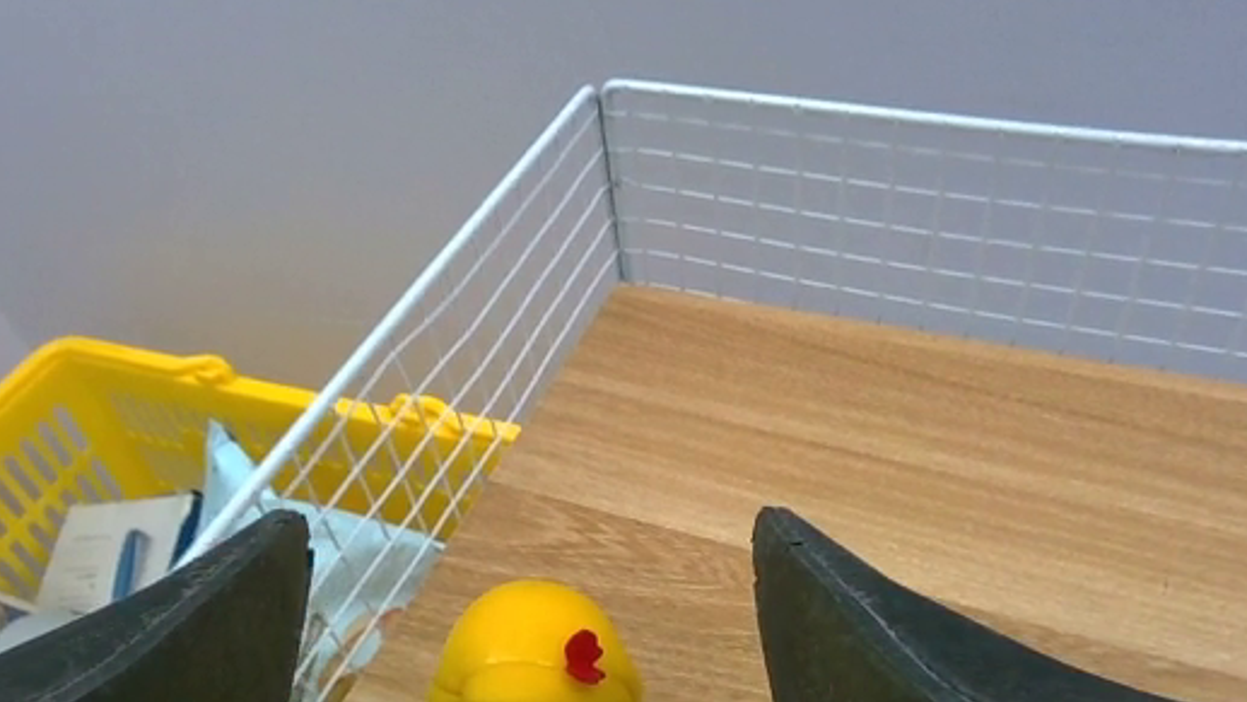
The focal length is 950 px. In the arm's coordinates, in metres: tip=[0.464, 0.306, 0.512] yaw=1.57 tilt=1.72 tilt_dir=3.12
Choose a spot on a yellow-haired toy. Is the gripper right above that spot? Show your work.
Yellow-haired toy: pixel (536, 686)
Spot straight below the gripper: (551, 622)
Offset right in the picture ≈ -0.002 m
Offset up in the picture ≈ -0.012 m
Picture right, in the arm's axes = (cos(yaw), sin(yaw)) = (cos(1.57), sin(1.57)) = (0.001, 1.000)
Picture up, in the arm's axes = (-sin(yaw), cos(yaw)) = (-1.000, 0.001)
Move = offset right × picture right + offset up × picture up = -0.002 × (0.001, 1.000) + (-0.012) × (-1.000, 0.001) = (0.012, -0.002) m
New position = tip + move = (0.464, 0.306) + (0.012, -0.002) = (0.476, 0.304) m
Length of the move = √(0.012² + (-0.002)²) = 0.012 m
Lined up (within 0.02 m)? 0.012 < 0.02, so yes
